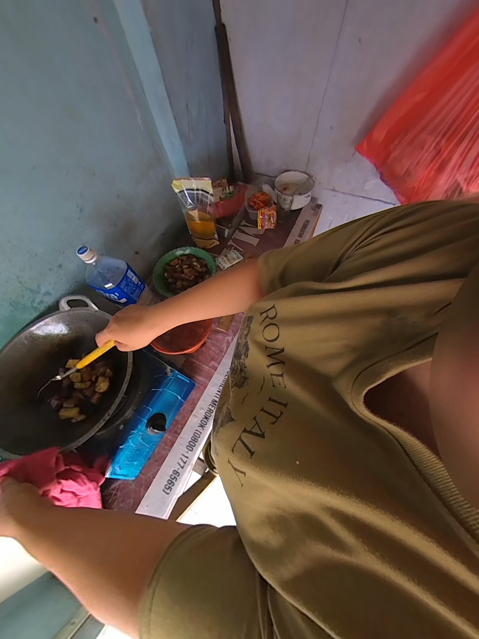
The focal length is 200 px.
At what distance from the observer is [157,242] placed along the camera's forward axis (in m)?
0.850

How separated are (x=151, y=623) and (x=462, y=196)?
1095 mm

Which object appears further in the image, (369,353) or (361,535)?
(369,353)

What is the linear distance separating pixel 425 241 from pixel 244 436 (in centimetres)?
21.6

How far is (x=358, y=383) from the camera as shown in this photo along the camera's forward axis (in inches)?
5.59

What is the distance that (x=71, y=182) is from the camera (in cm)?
52.0

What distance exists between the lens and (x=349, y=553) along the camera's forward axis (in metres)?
0.113

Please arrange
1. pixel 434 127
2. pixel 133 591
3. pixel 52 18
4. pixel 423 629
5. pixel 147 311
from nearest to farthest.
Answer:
pixel 423 629 → pixel 133 591 → pixel 147 311 → pixel 52 18 → pixel 434 127

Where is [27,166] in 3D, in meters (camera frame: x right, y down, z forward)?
(-0.457, -0.331, 0.441)

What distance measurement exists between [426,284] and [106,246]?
774mm

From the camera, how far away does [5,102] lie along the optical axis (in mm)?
394

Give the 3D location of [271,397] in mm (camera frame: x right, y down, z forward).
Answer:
(33, 80, 209)

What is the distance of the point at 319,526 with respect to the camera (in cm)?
12.9

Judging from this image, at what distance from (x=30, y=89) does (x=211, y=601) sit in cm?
84.1

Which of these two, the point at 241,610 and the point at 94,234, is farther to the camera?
the point at 94,234

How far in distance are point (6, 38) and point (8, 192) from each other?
25.9cm

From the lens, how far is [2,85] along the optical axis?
1.292ft

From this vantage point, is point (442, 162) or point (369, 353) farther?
point (442, 162)

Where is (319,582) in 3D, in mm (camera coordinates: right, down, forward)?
(45, 147, 115)

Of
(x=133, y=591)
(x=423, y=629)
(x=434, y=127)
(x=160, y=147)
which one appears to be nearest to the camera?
(x=423, y=629)

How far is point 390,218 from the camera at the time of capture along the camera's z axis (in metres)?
0.185

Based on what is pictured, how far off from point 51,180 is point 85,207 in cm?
8.6

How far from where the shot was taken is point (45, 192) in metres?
0.483
